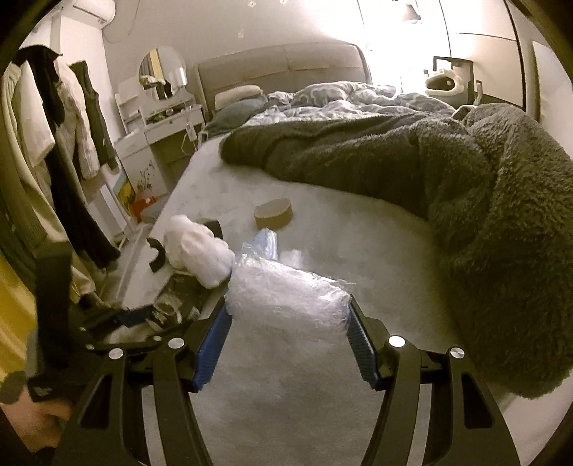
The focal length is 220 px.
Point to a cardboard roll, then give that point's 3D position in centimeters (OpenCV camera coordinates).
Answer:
(272, 214), at (-1.8, -2.4, 28.9)

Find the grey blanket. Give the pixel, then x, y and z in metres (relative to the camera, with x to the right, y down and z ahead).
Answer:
[466, 179], at (0.143, -0.044, 0.128)

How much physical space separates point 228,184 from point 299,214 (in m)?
0.23

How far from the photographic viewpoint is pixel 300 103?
4.245ft

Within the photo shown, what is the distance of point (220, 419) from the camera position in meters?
0.11

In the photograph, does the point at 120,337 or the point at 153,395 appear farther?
the point at 120,337

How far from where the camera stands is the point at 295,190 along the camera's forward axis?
0.36 meters

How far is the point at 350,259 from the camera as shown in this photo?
220 mm

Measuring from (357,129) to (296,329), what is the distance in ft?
1.39

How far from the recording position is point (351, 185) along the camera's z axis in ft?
1.03

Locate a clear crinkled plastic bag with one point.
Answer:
[287,297]

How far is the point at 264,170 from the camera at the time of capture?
466 millimetres

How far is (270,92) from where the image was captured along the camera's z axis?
1492 millimetres

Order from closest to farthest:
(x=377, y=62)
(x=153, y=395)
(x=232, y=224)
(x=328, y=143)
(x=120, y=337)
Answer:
(x=153, y=395) → (x=120, y=337) → (x=232, y=224) → (x=328, y=143) → (x=377, y=62)

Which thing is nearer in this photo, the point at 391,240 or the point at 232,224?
the point at 391,240

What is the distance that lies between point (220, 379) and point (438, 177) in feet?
0.84

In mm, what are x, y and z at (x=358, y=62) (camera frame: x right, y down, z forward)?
(659, -1580, 1498)

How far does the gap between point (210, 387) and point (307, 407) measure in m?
0.08

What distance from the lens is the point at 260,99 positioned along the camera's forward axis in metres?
1.23

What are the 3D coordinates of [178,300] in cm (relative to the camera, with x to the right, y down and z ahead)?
(-10.8, 6.7, 19.4)
